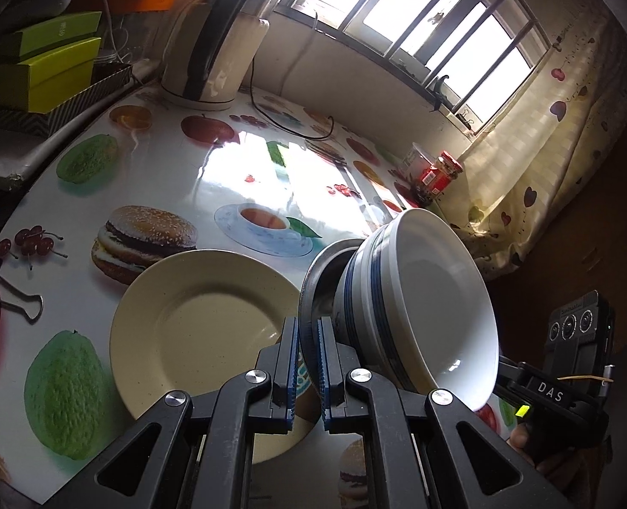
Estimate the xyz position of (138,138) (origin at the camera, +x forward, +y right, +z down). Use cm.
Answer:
(24.7, -21.6, -14.6)

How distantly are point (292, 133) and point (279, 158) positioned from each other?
119 mm

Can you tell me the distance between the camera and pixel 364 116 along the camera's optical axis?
640 mm

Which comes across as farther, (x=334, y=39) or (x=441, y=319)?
(x=334, y=39)

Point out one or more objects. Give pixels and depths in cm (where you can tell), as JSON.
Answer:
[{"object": "curtain", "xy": [534, 143]}, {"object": "cream plate", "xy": [197, 335], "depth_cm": 15.5}, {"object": "dark metal plate", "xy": [313, 279], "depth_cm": 13.0}, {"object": "binder clip", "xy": [18, 305]}, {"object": "electric kettle", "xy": [219, 45]}, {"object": "red-labelled jar", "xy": [440, 173], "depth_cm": 51.9}]

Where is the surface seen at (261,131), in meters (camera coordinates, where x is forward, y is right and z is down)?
(0.397, -0.086, -0.205)

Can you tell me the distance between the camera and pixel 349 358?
0.087 m

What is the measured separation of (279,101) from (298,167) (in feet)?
0.926

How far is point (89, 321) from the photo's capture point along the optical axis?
0.428ft

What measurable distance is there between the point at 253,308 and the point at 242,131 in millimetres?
301

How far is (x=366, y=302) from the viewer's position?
0.096 meters

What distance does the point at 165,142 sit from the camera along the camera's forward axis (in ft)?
0.877

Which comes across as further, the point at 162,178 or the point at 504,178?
the point at 504,178

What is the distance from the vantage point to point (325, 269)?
0.136 meters

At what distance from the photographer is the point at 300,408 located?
0.150m

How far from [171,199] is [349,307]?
0.214 metres

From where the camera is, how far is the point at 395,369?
0.284 ft

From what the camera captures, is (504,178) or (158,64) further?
(504,178)
